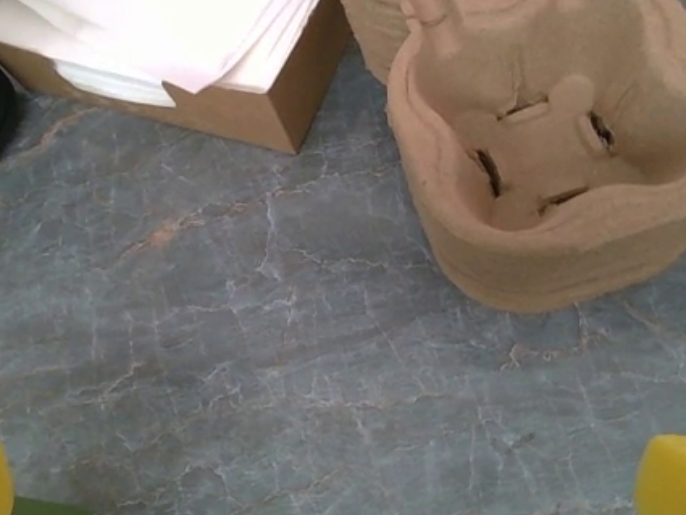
What's the approach distance from the fingertips to the brown pulp cup carrier at (x=554, y=154)? Answer in inches.
Around 6.5 inches to go.
For alignment with the brown pulp cup carrier at (x=554, y=154), is a rightward move of the end effector required?
yes
